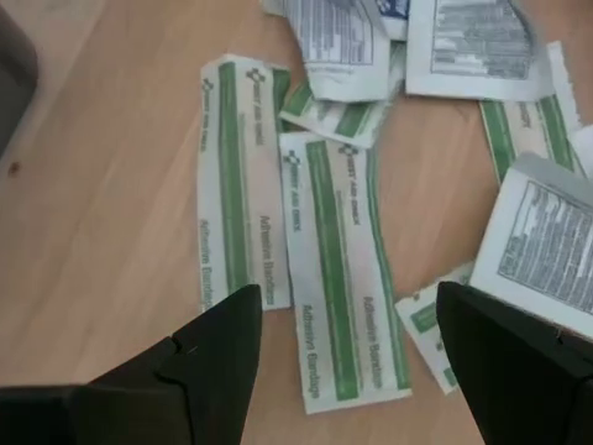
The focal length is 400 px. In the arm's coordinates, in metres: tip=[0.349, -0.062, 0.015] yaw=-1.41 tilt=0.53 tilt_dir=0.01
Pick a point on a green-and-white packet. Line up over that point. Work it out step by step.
Green-and-white packet: pixel (351, 354)
Spot straight below the gripper: (335, 296)
Error right in the image ≈ 0.005 m
Error up in the image ≈ -0.018 m
Image right, in the arm's axes = (cos(yaw), sin(yaw)) = (cos(-1.41), sin(-1.41)) = (0.160, -0.987)
Image up, in the arm's axes = (-sin(yaw), cos(yaw)) = (0.987, 0.160)
Move = error right × image right + error up × image up = 0.005 × (0.160, -0.987) + (-0.018) × (0.987, 0.160) = (-0.017, -0.008) m
Target = tip + move = (0.349, -0.062) + (-0.017, -0.008) = (0.332, -0.070) m
Length of the move = √((-0.017)² + (-0.008)²) = 0.019 m
Lined up already (within 0.02 m)? 0.019 < 0.02, so yes
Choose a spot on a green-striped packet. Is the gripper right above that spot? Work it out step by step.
Green-striped packet: pixel (530, 127)
Spot straight below the gripper: (335, 296)
Error right in the image ≈ 0.070 m
Error up in the image ≈ 0.058 m
Image right, in the arm's axes = (cos(yaw), sin(yaw)) = (cos(-1.41), sin(-1.41)) = (0.160, -0.987)
Image up, in the arm's axes = (-sin(yaw), cos(yaw)) = (0.987, 0.160)
Move = error right × image right + error up × image up = 0.070 × (0.160, -0.987) + 0.058 × (0.987, 0.160) = (0.068, -0.060) m
Target = tip + move = (0.349, -0.062) + (0.068, -0.060) = (0.417, -0.122) m
Length of the move = √(0.068² + (-0.060)²) = 0.091 m
Lined up (within 0.02 m)? 0.091 ≥ 0.02, so no
